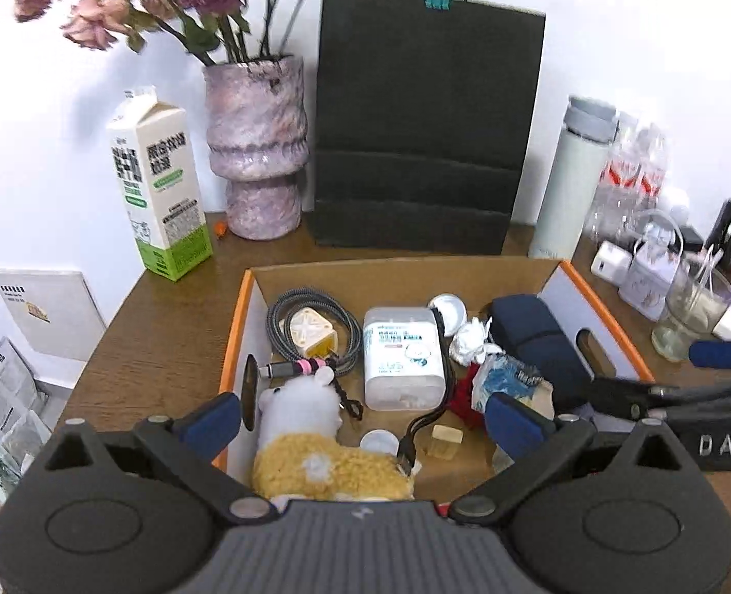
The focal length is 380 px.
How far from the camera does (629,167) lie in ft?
1.526

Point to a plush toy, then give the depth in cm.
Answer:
(312,435), 23.1 cm

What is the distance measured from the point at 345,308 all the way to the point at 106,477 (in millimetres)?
322

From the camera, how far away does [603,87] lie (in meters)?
0.432

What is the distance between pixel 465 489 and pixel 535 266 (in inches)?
9.33

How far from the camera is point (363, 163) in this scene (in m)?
0.436

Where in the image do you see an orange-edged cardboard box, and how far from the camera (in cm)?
(237, 327), 27.8 cm

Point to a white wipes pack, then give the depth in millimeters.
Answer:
(403, 356), 299 millimeters

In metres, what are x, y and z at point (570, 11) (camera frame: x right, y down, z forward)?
(0.285, -0.399, 0.366)

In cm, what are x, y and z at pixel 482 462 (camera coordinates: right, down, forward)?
(9.2, 12.9, 27.1)

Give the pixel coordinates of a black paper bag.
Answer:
(420,127)

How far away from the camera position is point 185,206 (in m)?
0.404

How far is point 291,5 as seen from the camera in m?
0.382

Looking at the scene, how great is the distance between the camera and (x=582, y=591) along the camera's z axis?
0.035m

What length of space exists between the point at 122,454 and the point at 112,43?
387 millimetres

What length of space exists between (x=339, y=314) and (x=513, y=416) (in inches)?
10.33

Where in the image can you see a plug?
(312, 335)

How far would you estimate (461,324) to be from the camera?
14.24 inches

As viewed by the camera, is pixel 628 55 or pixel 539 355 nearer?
pixel 539 355

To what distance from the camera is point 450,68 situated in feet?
1.183

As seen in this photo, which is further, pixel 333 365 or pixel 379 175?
pixel 379 175

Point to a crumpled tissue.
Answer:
(471, 340)

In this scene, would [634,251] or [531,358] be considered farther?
[634,251]
